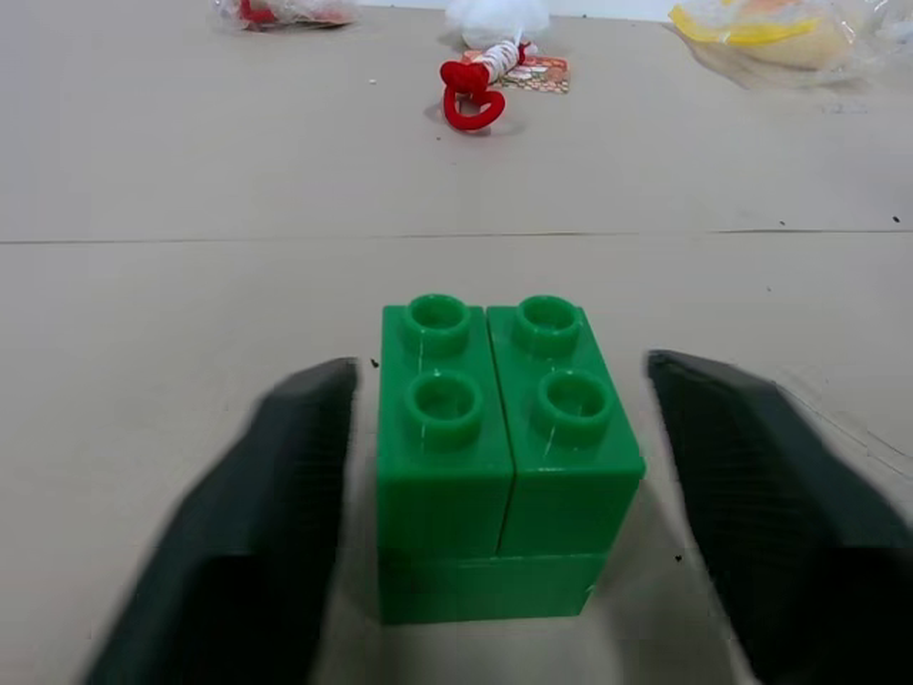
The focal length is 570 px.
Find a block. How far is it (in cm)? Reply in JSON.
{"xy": [578, 463], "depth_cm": 7.2}
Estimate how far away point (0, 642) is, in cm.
8.2
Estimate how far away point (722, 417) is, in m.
0.08
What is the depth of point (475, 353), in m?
0.09
